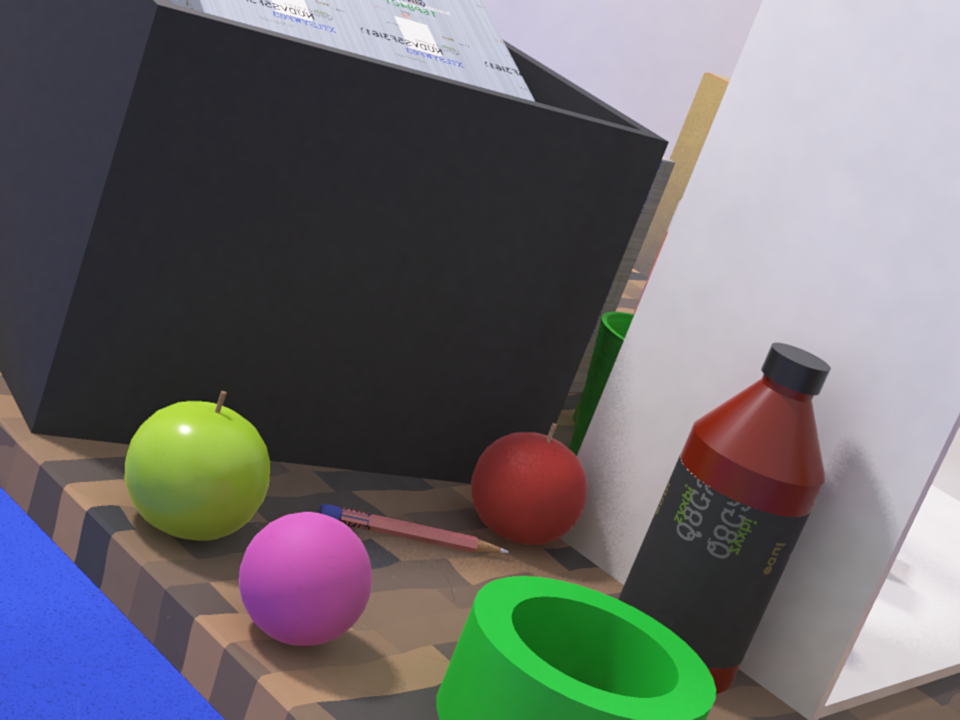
Operator: Not the pixel distance, the real one: how far is the pencil seen at (x=408, y=530) from the bottle seen at (x=733, y=513)?
Robot: 173 millimeters
Operator: I'd like to know the distance between pixel (x=7, y=528) and the ball seen at (x=305, y=579).
Robot: 1860 millimeters
Operator: Taking depth into account, what's the distance between pixel (x=813, y=678) and pixel (x=91, y=515)?
Robot: 359 millimeters
Operator: Could you estimate how far pixel (x=46, y=482) is from the camera?
Robot: 792 millimeters
